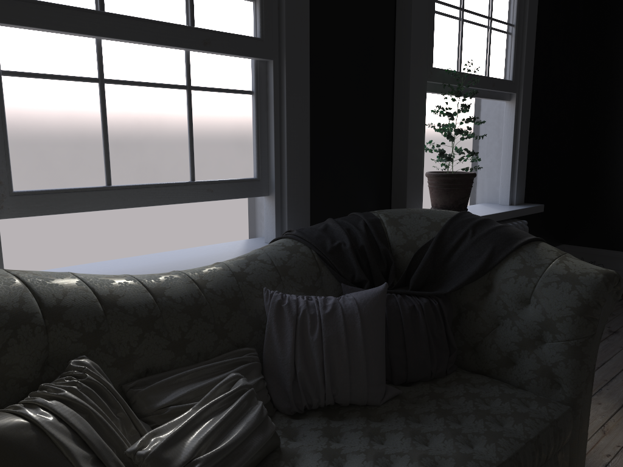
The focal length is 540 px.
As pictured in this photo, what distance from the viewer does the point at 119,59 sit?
235 centimetres

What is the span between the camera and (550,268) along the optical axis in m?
2.33

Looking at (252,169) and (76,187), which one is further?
(252,169)

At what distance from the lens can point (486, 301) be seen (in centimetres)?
245

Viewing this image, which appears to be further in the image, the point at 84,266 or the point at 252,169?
the point at 252,169

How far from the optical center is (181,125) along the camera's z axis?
8.55ft

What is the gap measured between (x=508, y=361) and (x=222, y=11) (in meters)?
2.12

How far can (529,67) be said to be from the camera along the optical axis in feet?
15.6

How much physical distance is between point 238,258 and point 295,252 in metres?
0.26

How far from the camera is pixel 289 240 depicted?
253cm

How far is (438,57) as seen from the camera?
390 cm

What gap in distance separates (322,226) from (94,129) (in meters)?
1.11

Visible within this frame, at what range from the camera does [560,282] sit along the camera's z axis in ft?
7.41

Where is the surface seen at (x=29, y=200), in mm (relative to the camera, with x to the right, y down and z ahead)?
(-1125, -173, 2152)

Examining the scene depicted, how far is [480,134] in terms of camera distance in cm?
512

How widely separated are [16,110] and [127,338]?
1032 mm

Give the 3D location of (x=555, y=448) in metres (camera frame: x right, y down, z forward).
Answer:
(0.94, 0.78, 2.07)

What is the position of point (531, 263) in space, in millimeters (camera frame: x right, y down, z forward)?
(969, 85, 2377)

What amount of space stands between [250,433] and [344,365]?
524 millimetres

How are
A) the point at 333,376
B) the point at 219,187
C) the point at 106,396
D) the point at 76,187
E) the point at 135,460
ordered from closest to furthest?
the point at 135,460 < the point at 106,396 < the point at 333,376 < the point at 76,187 < the point at 219,187

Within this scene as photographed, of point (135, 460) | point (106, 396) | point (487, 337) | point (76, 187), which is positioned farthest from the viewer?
point (487, 337)

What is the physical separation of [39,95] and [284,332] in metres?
1.36

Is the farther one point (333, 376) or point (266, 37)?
point (266, 37)
